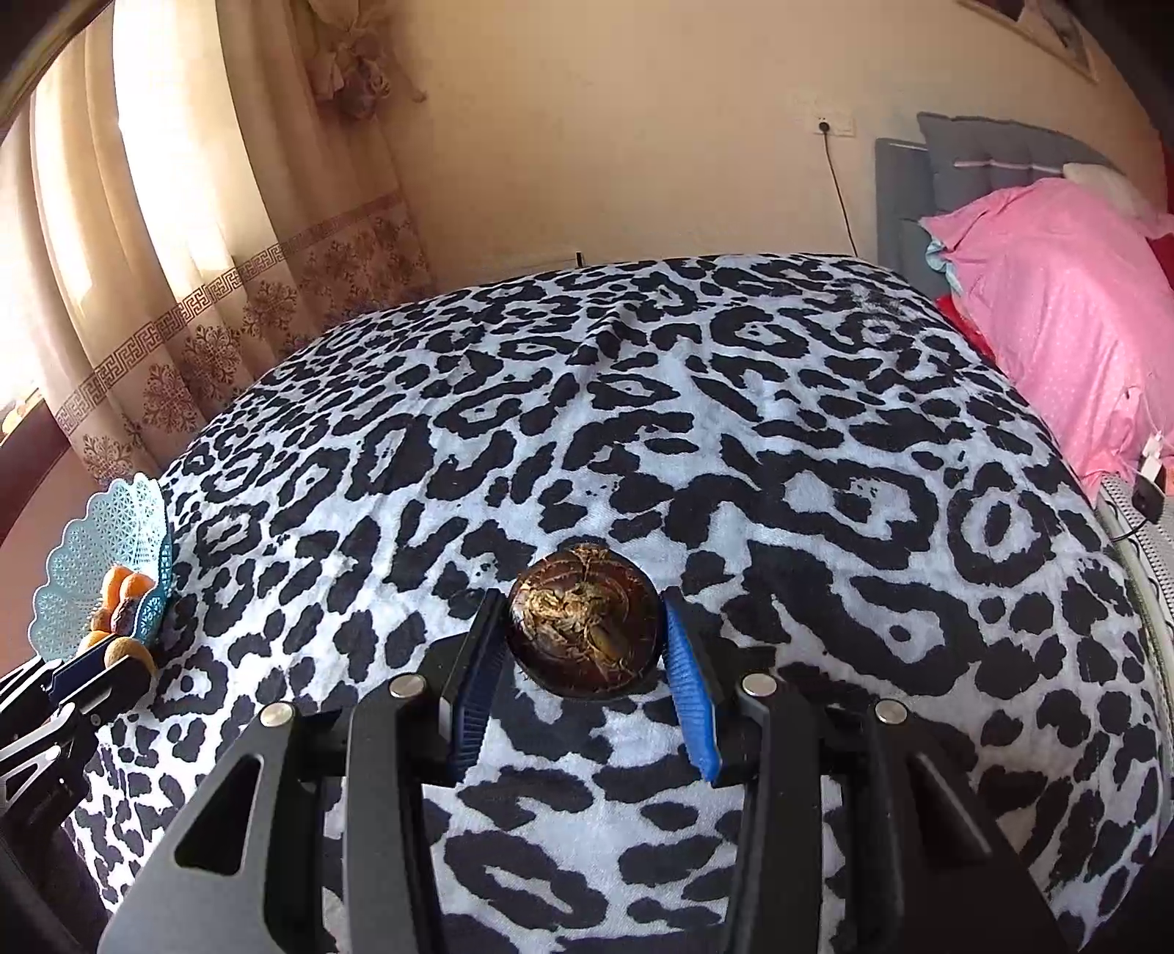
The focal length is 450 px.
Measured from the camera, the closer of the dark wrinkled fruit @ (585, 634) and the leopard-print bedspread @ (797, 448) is the dark wrinkled fruit.
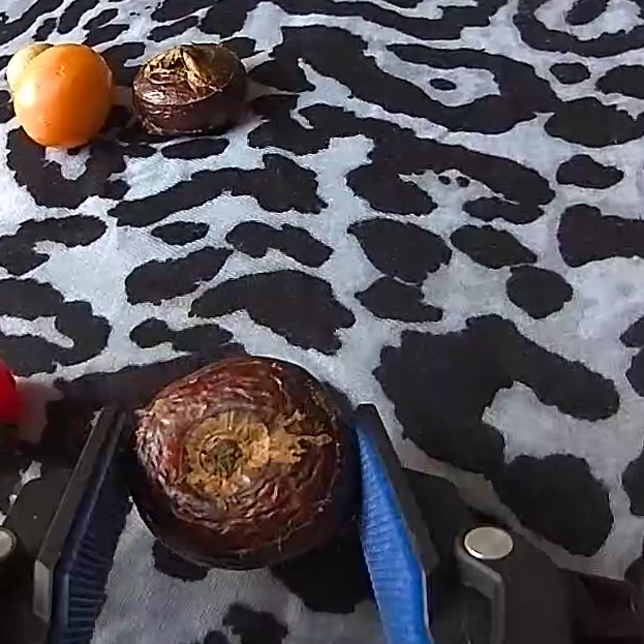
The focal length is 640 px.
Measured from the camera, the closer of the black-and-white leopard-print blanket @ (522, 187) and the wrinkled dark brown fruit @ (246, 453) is the wrinkled dark brown fruit.
